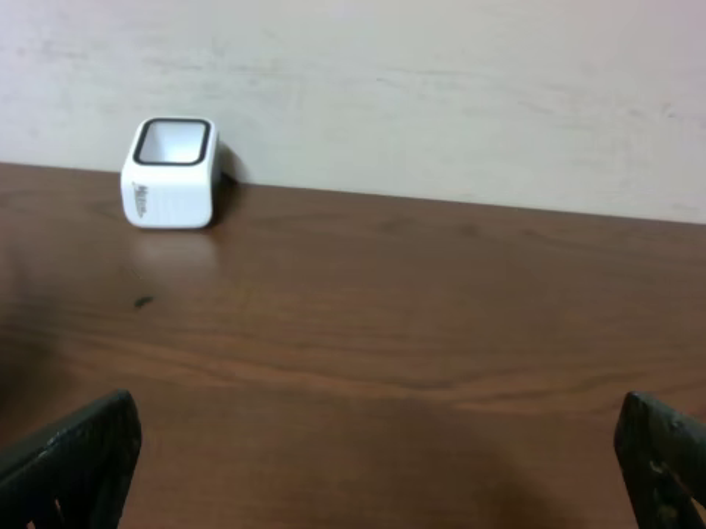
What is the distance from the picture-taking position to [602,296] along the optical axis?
0.440 m

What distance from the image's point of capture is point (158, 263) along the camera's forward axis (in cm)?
45.3

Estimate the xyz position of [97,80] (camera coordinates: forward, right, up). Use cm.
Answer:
(58.0, -30.5, 22.2)

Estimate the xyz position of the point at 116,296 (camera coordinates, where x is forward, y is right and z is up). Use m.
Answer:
(0.407, -0.197, -0.027)

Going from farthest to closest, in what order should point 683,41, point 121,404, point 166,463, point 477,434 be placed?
point 683,41
point 477,434
point 166,463
point 121,404

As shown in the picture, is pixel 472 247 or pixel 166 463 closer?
pixel 166 463

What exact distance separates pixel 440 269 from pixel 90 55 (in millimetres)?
477

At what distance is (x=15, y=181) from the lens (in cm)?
59.5

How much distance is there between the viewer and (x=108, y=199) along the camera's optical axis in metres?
0.567

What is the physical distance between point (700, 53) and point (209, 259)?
55.7 cm

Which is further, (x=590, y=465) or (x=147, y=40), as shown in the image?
(x=147, y=40)

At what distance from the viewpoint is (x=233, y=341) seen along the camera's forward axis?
36.4 centimetres

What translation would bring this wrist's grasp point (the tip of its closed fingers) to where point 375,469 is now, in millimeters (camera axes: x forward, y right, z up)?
(181, 10, -84)

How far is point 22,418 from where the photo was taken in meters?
0.297

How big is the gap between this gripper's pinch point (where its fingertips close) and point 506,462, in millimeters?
224

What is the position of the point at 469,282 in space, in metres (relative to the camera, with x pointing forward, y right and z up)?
(0.450, 0.112, -0.018)

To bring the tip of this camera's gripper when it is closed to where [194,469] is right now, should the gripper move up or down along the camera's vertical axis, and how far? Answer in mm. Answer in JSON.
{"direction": "down", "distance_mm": 81}

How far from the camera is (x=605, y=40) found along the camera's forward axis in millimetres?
495

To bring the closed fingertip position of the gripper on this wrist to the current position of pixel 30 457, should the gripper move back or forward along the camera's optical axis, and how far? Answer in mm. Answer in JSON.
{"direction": "back", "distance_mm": 20}

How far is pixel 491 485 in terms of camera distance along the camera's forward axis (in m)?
0.269

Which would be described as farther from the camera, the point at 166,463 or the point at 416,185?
the point at 416,185

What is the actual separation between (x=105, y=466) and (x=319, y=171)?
0.542 metres

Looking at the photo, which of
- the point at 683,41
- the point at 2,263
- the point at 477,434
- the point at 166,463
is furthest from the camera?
the point at 683,41

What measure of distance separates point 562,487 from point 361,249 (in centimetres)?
28.9

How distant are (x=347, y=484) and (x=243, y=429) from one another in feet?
0.242

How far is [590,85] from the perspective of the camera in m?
0.520

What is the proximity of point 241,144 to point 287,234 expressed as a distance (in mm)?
162
